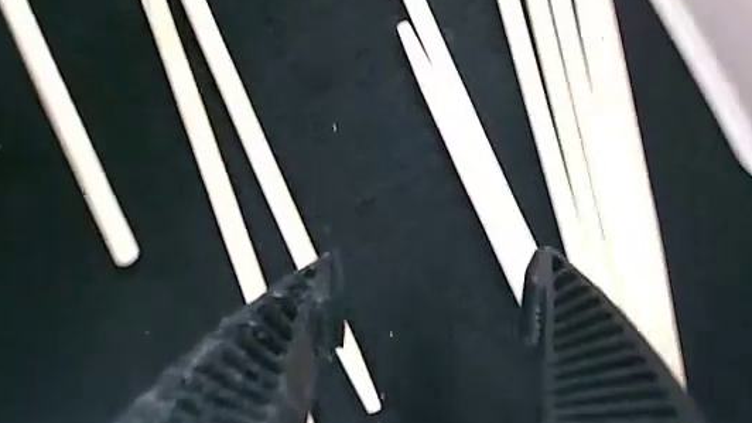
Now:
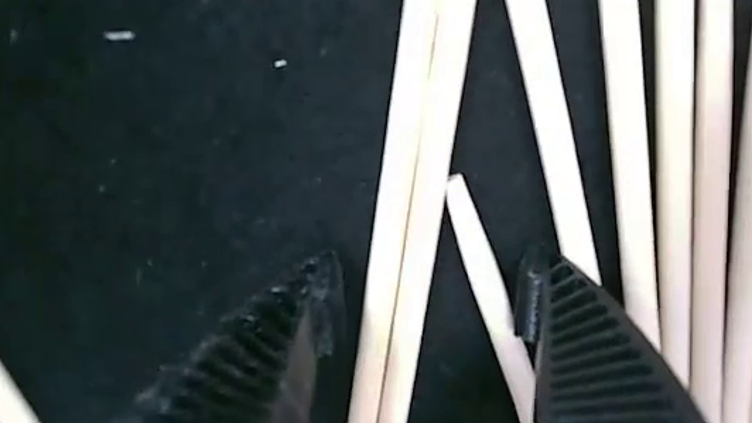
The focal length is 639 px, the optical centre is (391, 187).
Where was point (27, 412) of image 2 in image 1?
[114, 201]
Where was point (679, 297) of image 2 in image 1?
[560, 91]
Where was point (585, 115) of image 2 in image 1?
out of view
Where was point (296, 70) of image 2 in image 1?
out of view
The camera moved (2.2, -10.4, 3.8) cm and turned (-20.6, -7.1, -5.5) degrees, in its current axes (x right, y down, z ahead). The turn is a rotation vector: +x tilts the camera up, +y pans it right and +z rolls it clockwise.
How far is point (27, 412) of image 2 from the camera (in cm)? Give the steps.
In image 1: (114, 201)
Lens distortion: small
Without the rotation = (114, 201) rotated by (20.6, 7.1, 5.5) degrees = (201, -57)
Shift in y = -57 − 412 = -469 px
Pixels from centre = -57 − 187 = -244 px
Depth = (focal length × move down − pixels from centre × move ahead) / shift = (639 × (-10.4) − (-244) × 3.8) / (-469) = (-6645.6 − (-927.2)) / (-469) = -5718.4 / (-469) = 12.2 cm
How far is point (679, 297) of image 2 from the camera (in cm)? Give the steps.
In image 1: (560, 91)
Lens distortion: small
Without the rotation = (560, 91) rotated by (20.6, 7.1, 5.5) degrees = (700, -155)
Shift in y = -155 − 297 = -452 px
Pixels from centre = -155 − 187 = -342 px
Depth = (focal length × move down − pixels from centre × move ahead) / shift = (639 × (-10.4) − (-342) × 3.8) / (-452) = (-6645.6 − (-1299.6)) / (-452) = -5346 / (-452) = 11.8 cm
